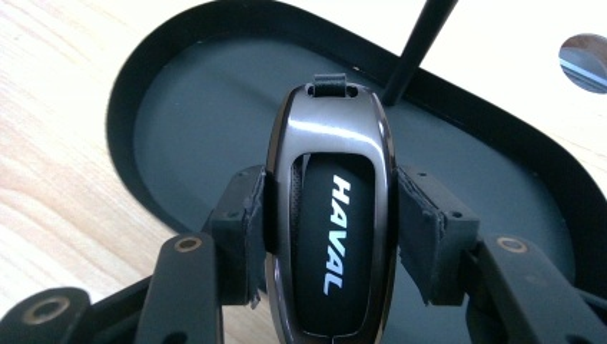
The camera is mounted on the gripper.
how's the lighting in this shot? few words bright, a bit washed out at top
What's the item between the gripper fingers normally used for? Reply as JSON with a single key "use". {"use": "locking, unlocking and starting a car"}
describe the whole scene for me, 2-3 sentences A black gripper is closed around a dark, glossy car key fob with white lettering on it. Behind it is a dark tray with rounded ends and a raised rim, with a thin black post at its far side. The tray sits on a light wood-grain surface, and there is a round opening near the right edge.
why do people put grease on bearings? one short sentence Grease cuts friction and wear between the moving parts.
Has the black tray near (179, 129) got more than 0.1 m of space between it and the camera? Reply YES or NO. YES
